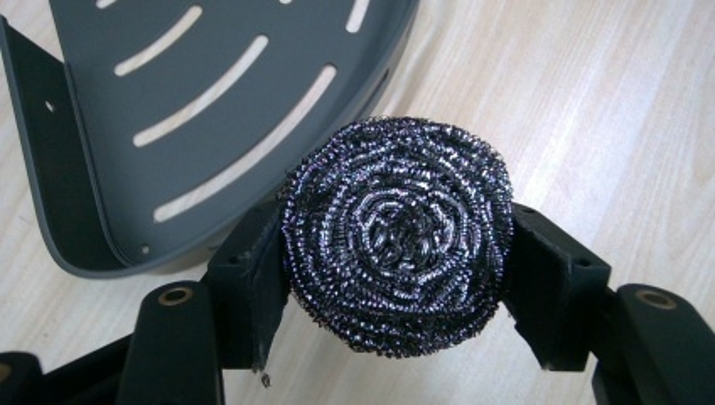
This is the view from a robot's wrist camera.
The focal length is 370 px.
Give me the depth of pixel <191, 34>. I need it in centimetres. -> About 20 centimetres
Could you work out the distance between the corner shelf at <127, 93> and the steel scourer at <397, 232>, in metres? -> About 0.19 metres
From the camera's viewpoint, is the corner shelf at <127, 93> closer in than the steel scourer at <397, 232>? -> Nope
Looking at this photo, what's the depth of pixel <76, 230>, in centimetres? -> About 16 centimetres
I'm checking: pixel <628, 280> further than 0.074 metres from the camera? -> Yep
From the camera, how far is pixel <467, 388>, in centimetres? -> About 17 centimetres
